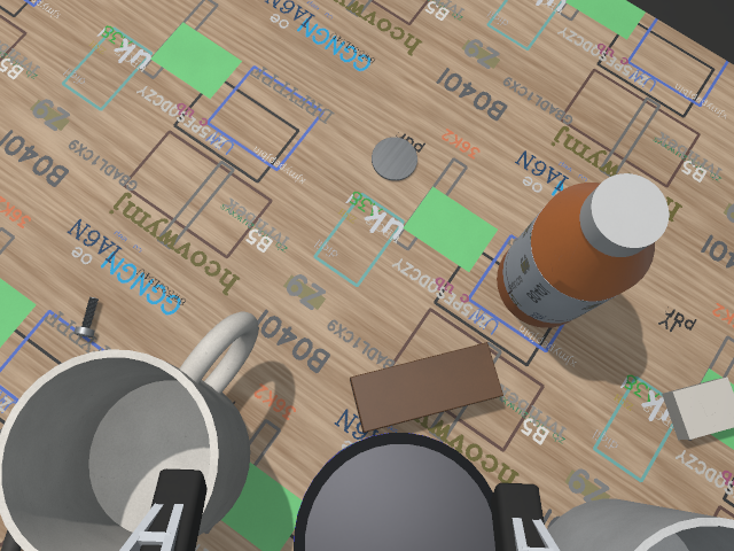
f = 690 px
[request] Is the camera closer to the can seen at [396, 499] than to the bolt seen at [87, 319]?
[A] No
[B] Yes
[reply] [B]
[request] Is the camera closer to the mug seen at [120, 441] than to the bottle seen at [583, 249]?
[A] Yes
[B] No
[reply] [B]
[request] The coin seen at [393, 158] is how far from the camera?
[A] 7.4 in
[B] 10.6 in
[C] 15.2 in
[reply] [C]
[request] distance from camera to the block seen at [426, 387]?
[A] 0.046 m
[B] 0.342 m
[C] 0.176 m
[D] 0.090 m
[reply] [B]
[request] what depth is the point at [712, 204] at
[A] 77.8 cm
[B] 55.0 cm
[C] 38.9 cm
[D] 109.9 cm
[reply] [C]
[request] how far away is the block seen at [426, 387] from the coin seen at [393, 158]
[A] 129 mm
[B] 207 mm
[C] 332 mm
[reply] [A]
